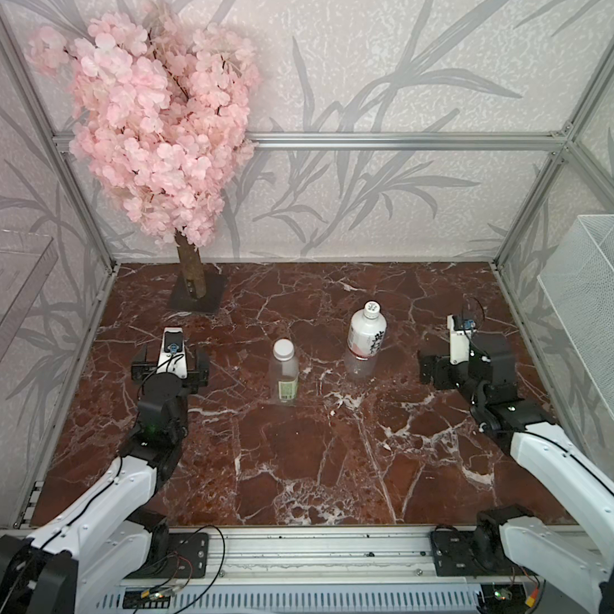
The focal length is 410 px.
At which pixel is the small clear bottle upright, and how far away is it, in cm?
(284, 364), 91.4 cm
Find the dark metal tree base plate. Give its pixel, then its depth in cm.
(181, 299), 113.5 cm
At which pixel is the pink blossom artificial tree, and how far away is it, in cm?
(179, 154), 65.0 cm
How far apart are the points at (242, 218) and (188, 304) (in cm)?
28.3
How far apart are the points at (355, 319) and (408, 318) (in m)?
0.285
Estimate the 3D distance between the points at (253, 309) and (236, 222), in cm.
25.7
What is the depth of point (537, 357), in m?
1.079
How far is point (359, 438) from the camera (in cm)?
89.6
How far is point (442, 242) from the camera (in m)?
1.235
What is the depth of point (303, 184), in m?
1.082
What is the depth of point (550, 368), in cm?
105.8
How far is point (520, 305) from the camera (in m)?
1.183
